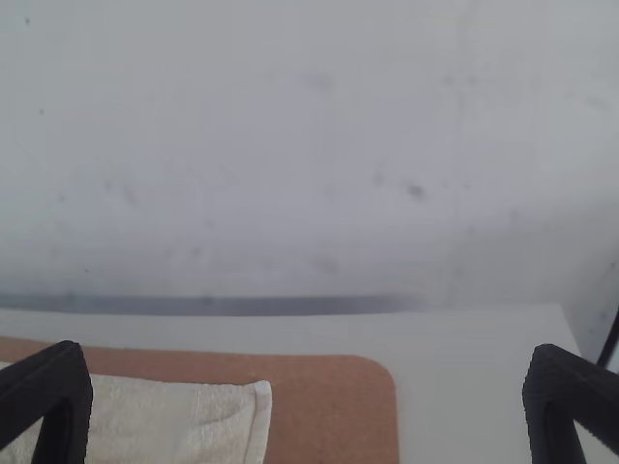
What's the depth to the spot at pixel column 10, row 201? approx. 0.788 m
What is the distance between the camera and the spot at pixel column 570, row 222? approx. 0.766 m
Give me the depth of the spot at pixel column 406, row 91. approx. 0.671 m
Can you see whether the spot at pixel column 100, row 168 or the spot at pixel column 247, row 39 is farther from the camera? the spot at pixel column 100, row 168
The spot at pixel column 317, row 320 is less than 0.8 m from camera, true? yes
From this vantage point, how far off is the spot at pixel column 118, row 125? approx. 0.713 m
